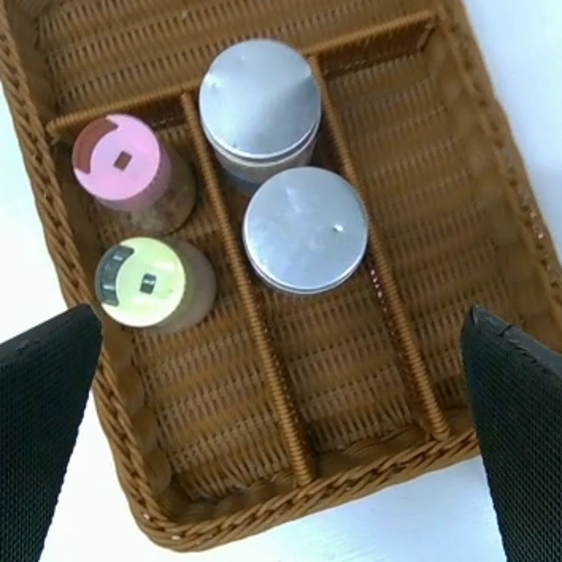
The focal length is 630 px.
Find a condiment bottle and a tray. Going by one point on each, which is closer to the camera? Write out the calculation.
Condiment bottle: pixel (123, 165), depth ≈ 33.0 cm
Tray: pixel (264, 416), depth ≈ 42.4 cm
Compare the depths: 33.0 < 42.4
Closer: condiment bottle
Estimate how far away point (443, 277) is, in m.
0.436
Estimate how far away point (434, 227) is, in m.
0.440
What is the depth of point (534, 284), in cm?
40.0
